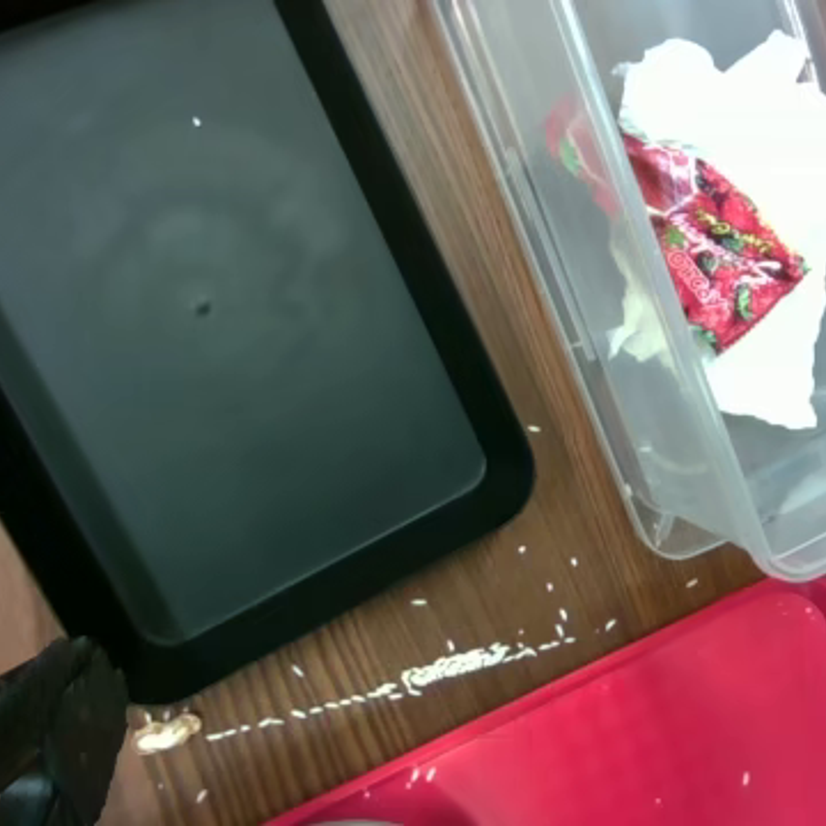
> Determine whether the gripper fingers lie to the left or right of the white napkin @ x=801, y=150 in image coordinates. Return JSON.
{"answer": "left"}
> Horizontal direction for moving the white napkin @ x=801, y=150 to the black tray @ x=102, y=173? (left/right)
Return JSON.
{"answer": "left"}
> Based on this camera view, which vertical direction (down or up) decreases the gripper's distance from the black tray @ x=102, y=173? Return JSON.
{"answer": "up"}
